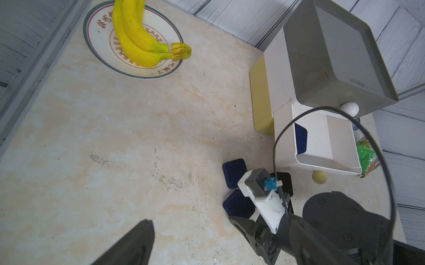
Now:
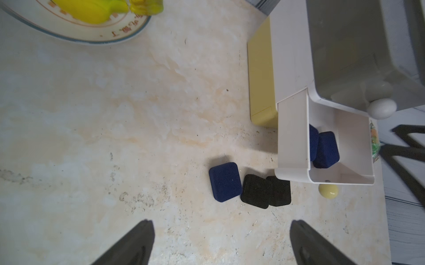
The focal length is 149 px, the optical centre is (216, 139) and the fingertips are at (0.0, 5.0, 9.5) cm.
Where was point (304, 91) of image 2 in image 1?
[290, 101]
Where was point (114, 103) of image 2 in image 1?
[157, 115]
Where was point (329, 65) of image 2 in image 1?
[302, 82]
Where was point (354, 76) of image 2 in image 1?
[318, 87]
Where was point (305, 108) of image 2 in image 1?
[291, 112]
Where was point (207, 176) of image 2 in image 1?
[221, 169]
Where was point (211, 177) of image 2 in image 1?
[224, 169]
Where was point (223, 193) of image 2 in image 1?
[234, 182]
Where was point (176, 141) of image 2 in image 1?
[198, 142]
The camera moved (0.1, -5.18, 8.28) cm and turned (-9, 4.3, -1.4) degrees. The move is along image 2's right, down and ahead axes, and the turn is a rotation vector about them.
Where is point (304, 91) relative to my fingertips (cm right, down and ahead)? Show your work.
In image 1: (290, 101)
Lens distortion: small
With the camera's turn undone = (290, 101) rotated by (9, -4.3, 1.4) degrees = (281, 78)
Parallax in x = 281 - 304 = -23 px
Pixels from centre = 281 - 216 = 65 px
Depth = (focal length * move right - pixels from centre * move ahead) / parallax = (149 * 0.1 - 65 * 8.28) / (-23) = (14.9 - 538.2) / (-23) = -523.3 / (-23) = 22.8 cm
Right of the camera ≈ 13.5 cm
Down from the camera ≈ -6.8 cm
Offset = (right, down, depth) - fingertips = (13.5, -6.8, 22.8) - (0.0, 5.0, 9.5) = (13.5, -11.8, 13.3) cm
Between the fingers? no
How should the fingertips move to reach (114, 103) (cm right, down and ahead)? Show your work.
In image 1: (157, 115)
Lens distortion: small
With the camera's turn undone = (157, 115) rotated by (9, -4.3, 1.4) degrees = (142, 87)
Parallax in x = 142 - 114 = 28 px
Pixels from centre = 142 - 216 = -74 px
Depth = (focal length * move right - pixels from centre * move ahead) / parallax = (149 * 0.1 - (-74) * 8.28) / 28 = (14.9 - (-612.72)) / 28 = 627.62 / 28 = 22.4 cm
Right of the camera ≈ -15.5 cm
Down from the camera ≈ -5.1 cm
Offset = (right, down, depth) - fingertips = (-15.5, -5.1, 22.4) - (0.0, 5.0, 9.5) = (-15.5, -10.1, 12.9) cm
Between the fingers? no
